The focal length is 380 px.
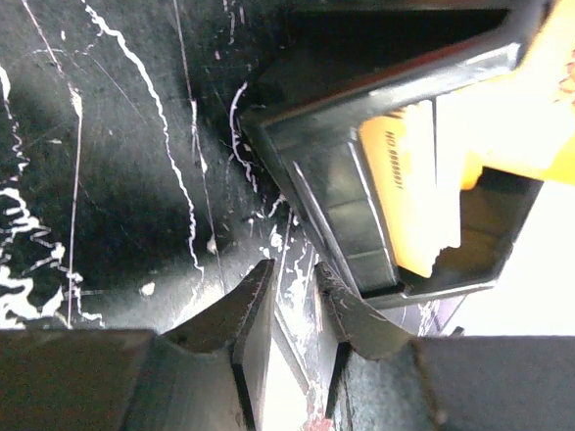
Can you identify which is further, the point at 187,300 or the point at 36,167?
the point at 187,300

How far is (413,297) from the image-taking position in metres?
0.168

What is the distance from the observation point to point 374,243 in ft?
0.472

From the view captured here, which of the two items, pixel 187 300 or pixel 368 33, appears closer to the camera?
pixel 368 33

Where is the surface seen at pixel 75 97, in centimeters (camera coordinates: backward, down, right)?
(-9.3, -2.8, -5.1)

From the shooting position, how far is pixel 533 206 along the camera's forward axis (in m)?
0.176

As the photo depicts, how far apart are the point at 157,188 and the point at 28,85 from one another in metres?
0.041

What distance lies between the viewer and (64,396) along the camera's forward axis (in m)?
0.031

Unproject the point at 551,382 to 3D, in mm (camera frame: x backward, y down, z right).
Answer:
(-31, 14, 22)

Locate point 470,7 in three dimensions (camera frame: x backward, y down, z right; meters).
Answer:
(-0.094, -0.052, 0.046)

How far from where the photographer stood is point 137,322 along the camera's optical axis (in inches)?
4.97

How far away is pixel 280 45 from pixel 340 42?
0.024 metres

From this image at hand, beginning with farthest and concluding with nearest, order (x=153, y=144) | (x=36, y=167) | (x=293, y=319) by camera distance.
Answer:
1. (x=293, y=319)
2. (x=153, y=144)
3. (x=36, y=167)

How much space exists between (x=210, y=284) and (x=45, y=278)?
0.189ft

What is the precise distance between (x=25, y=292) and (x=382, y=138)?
0.342 feet

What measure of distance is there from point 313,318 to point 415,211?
0.107 metres

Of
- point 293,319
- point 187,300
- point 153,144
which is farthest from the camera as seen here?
point 293,319

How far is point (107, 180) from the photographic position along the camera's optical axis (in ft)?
0.343

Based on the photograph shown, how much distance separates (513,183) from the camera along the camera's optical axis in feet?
0.615

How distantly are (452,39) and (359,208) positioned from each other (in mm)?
56

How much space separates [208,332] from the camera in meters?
0.078

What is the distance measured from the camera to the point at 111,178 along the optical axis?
10.5 centimetres
